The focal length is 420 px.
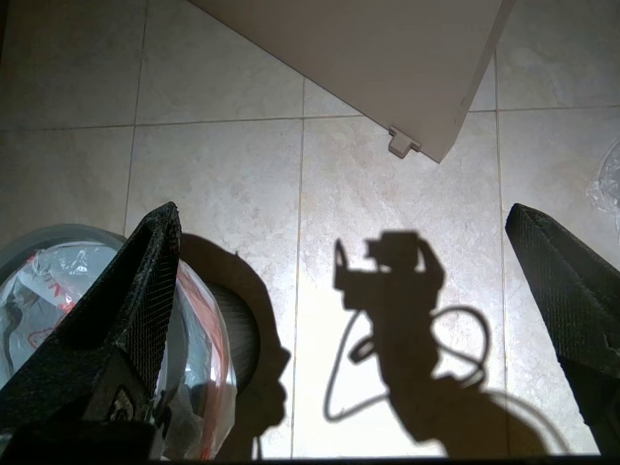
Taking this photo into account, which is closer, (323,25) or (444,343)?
(323,25)

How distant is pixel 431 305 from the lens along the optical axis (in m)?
0.62

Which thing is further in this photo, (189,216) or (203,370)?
(189,216)

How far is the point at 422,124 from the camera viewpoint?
56.7 cm

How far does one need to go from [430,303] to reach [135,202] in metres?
0.53

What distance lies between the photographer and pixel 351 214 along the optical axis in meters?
0.66

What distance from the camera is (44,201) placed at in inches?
31.09

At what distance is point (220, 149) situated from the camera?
2.386ft

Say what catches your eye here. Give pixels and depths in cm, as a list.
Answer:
- small round black bin [240,336]: 57.8 cm

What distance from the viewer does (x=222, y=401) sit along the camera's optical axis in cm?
40.6

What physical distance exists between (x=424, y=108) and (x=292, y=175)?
24.9cm

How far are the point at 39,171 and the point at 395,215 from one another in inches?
26.38

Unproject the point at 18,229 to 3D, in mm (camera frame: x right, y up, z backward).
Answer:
(-551, 5, -797)

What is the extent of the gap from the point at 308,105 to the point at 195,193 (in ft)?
0.80

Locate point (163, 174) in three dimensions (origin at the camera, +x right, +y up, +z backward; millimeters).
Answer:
(-258, 101, -743)

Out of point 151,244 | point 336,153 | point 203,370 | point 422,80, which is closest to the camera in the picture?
point 151,244

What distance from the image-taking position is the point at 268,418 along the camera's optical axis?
642 mm

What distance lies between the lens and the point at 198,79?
2.483 feet
